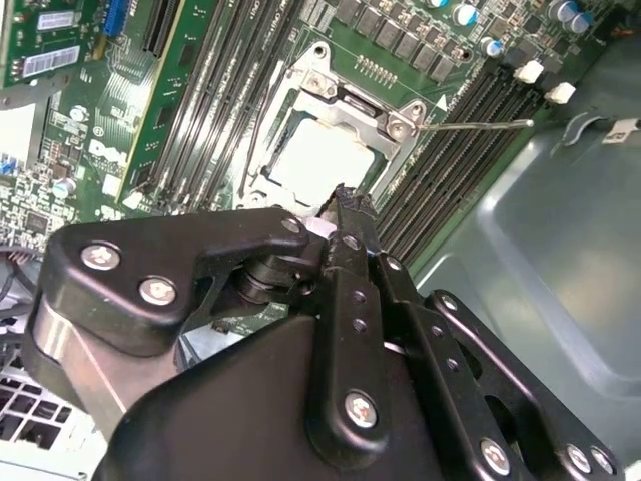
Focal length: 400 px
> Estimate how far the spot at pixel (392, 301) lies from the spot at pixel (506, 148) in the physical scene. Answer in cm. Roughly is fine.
15 cm
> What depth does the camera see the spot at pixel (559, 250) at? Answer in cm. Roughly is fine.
17 cm
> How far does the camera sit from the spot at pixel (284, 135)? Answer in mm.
202 mm
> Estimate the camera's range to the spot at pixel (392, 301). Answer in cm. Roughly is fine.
11 cm
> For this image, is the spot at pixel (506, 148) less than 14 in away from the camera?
Yes
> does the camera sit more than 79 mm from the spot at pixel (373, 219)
Yes
